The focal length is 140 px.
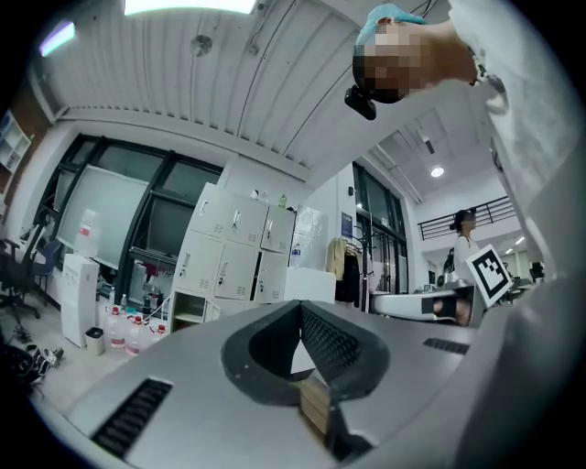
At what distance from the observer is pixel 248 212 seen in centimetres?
119.0

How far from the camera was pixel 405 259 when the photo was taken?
414.0cm

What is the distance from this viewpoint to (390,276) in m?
3.340

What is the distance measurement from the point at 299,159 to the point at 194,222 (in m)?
1.738

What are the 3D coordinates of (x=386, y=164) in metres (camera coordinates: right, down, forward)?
(3.157, -2.397, 3.958)

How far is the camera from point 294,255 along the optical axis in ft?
4.199

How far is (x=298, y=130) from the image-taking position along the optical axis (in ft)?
5.008

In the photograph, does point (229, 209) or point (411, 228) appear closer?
point (229, 209)

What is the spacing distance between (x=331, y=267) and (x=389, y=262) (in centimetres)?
299.4

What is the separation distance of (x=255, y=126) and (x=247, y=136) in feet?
0.706

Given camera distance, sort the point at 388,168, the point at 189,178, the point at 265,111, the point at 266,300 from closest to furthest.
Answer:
the point at 266,300
the point at 265,111
the point at 189,178
the point at 388,168

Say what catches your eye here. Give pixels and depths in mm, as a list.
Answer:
- lockers [233, 256]: 1046 mm

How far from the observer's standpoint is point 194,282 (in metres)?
0.864

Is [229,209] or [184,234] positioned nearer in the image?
[229,209]

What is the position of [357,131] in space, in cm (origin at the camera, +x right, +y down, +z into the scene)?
(67.9, -112.1, 123.0)

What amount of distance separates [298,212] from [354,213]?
168.9 cm

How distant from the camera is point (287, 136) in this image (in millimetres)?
1642

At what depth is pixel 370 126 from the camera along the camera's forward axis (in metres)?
1.109
